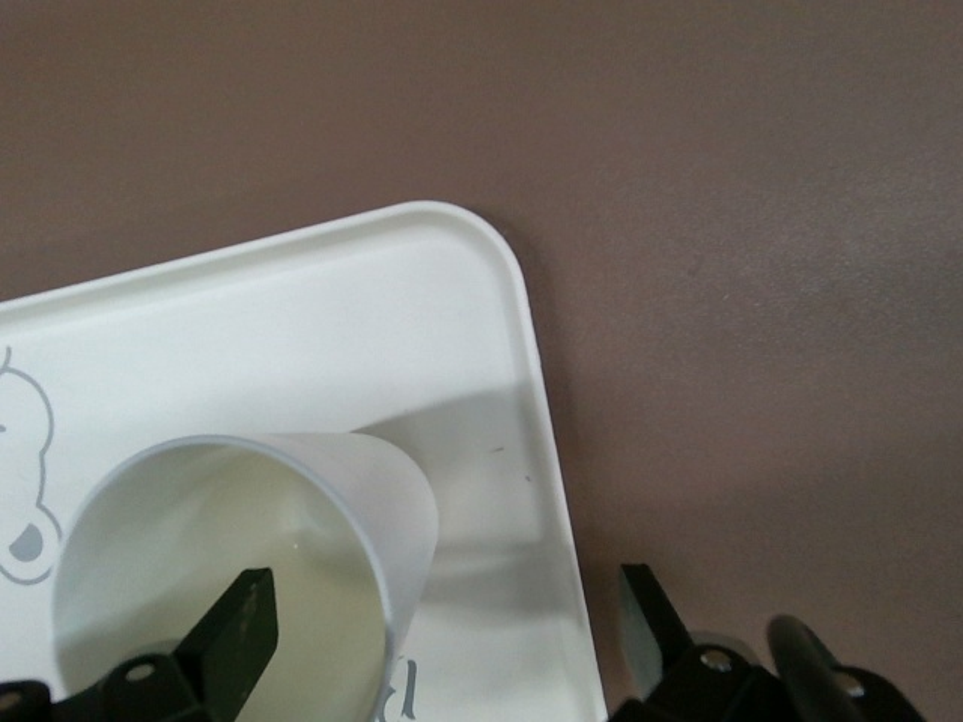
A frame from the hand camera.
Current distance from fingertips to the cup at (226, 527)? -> Approximately 6.8 centimetres.
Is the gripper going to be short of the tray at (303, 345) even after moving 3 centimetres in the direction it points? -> Yep.
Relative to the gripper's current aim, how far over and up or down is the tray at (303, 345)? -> Left 5.2 centimetres, then up 6.1 centimetres.
